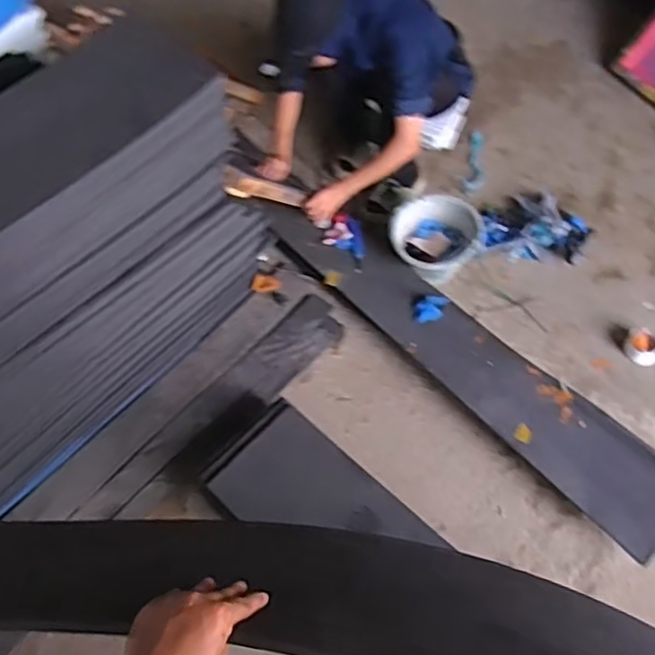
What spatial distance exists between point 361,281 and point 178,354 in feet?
1.722

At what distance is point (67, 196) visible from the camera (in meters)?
1.212

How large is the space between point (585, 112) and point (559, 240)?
0.551m

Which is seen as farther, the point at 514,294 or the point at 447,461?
the point at 514,294

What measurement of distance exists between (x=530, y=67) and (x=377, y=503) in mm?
1504

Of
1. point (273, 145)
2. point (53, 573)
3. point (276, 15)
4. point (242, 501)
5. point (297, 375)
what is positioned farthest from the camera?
point (273, 145)

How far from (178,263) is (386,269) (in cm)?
57.6

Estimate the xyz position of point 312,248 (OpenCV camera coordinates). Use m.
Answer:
(-0.040, -0.208, 1.841)

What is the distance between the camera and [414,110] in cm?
164.7

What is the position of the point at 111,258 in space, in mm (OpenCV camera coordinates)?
(-446, -137, 1401)

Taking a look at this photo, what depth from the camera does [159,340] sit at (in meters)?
1.669

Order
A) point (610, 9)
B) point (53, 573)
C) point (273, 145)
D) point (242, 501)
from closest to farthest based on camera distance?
point (53, 573) < point (242, 501) < point (273, 145) < point (610, 9)

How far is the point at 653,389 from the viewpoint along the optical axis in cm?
167.2

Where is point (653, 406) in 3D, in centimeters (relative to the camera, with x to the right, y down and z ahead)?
(81.5, 20.0, 164.8)

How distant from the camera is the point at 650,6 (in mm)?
2217

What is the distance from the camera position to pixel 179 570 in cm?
93.1

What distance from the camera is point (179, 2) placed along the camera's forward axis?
8.370 ft

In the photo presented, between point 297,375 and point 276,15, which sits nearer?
point 276,15

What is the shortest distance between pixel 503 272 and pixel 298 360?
2.097 ft

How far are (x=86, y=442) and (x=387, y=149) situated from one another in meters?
1.066

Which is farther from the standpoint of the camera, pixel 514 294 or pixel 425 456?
pixel 514 294

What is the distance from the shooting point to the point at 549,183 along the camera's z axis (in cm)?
202.8

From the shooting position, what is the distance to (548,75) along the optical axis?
7.161ft
